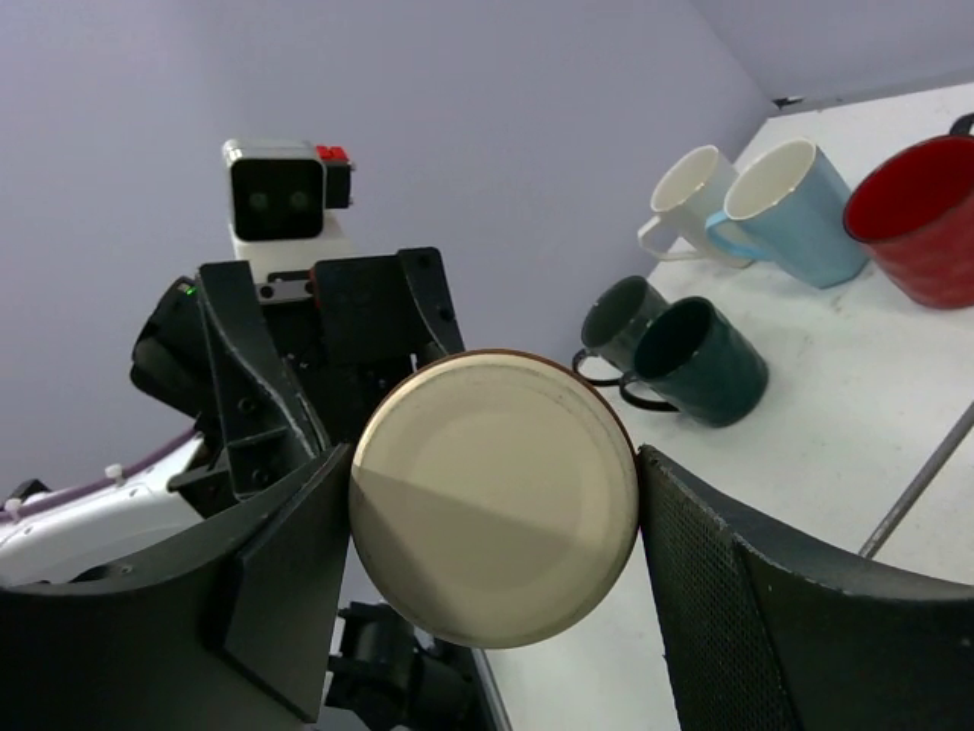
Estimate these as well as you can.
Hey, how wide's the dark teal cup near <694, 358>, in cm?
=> ~11.2 centimeters.
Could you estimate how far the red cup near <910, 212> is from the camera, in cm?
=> ~43.6 centimeters.
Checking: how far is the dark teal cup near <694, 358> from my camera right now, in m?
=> ~0.477 meters.
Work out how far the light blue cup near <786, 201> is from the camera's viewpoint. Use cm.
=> ~45.4 centimeters.
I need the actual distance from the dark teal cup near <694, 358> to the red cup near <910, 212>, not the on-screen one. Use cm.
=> ~18.7 centimeters.
